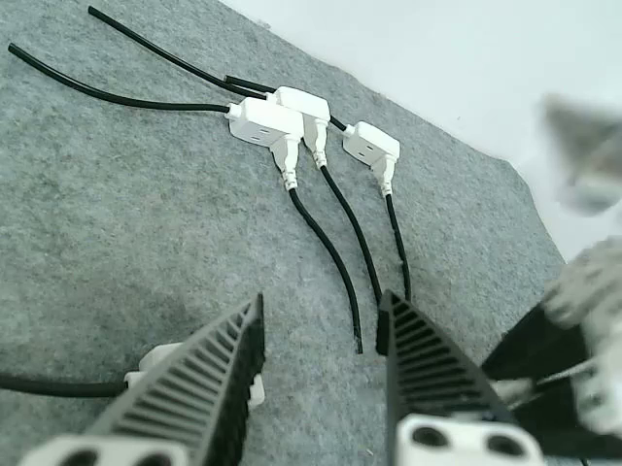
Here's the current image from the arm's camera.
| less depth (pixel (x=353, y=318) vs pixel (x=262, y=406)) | Pixel (x=262, y=406). |
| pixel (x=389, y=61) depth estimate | 52.6cm. |
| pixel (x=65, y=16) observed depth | 28.0cm. |
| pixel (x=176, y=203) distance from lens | 25.3cm. |
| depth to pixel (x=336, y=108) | 45.8cm. |
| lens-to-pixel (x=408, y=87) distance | 56.6cm. |
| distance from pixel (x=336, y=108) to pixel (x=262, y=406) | 32.8cm. |
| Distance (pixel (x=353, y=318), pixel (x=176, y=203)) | 13.5cm. |
